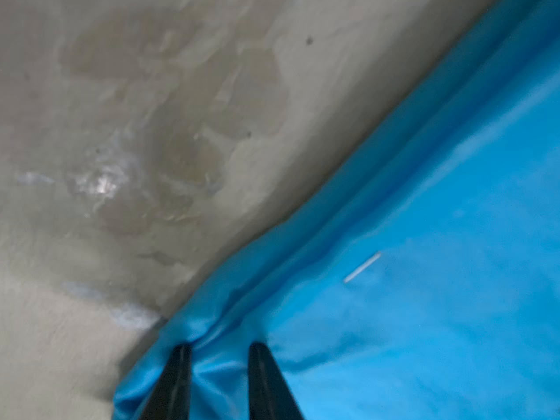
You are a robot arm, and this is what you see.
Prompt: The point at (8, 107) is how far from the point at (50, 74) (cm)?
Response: 1.3 cm

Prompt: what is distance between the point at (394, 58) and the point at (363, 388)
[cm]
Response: 10.1 cm

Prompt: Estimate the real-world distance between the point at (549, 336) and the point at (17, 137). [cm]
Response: 16.0 cm

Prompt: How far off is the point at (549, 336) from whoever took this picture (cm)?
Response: 11.1 cm

